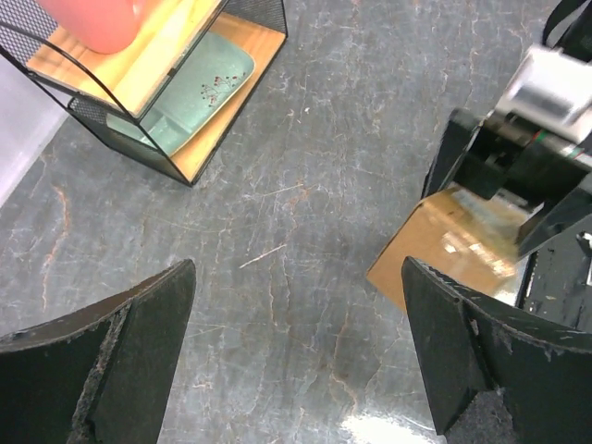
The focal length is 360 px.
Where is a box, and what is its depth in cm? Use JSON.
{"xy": [461, 233], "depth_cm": 23.5}
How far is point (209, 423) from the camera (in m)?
0.420
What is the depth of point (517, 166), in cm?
26.6
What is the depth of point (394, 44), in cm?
57.2
